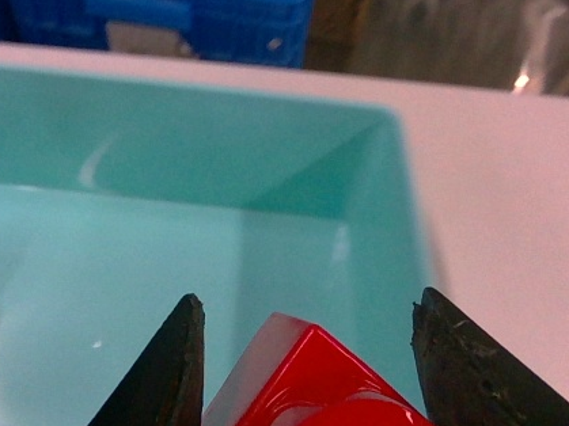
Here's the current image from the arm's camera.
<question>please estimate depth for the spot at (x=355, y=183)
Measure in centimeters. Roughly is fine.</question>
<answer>36 centimeters or so.</answer>
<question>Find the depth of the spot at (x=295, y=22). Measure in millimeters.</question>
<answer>It's 521 millimeters away.</answer>
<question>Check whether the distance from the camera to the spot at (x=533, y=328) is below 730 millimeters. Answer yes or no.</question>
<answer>Yes</answer>
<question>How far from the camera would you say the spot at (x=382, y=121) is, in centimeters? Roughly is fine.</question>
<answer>I'd say 32 centimeters.</answer>
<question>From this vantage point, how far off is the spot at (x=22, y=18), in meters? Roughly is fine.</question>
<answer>About 0.55 meters.</answer>
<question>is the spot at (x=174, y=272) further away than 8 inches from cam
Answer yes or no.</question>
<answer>Yes</answer>
